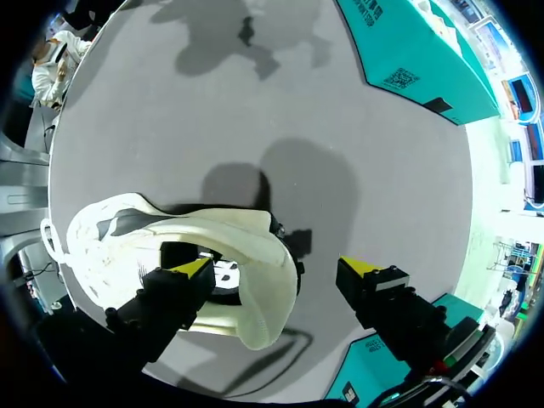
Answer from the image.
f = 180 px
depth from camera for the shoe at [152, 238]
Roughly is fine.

9 centimeters

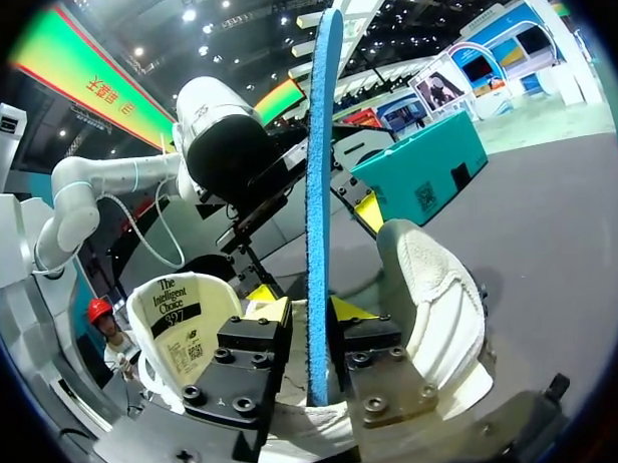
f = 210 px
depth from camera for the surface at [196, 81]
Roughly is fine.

24 centimeters

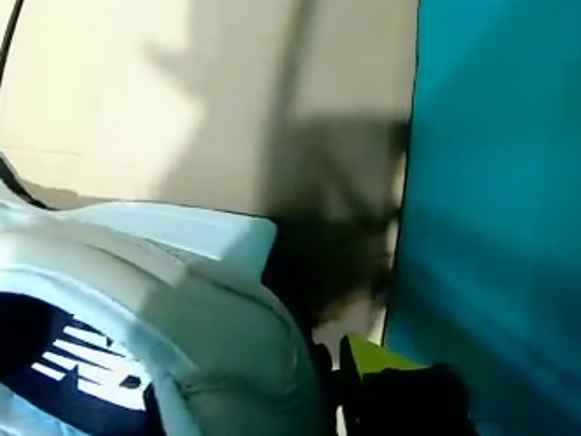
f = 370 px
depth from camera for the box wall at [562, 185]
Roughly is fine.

6 centimeters

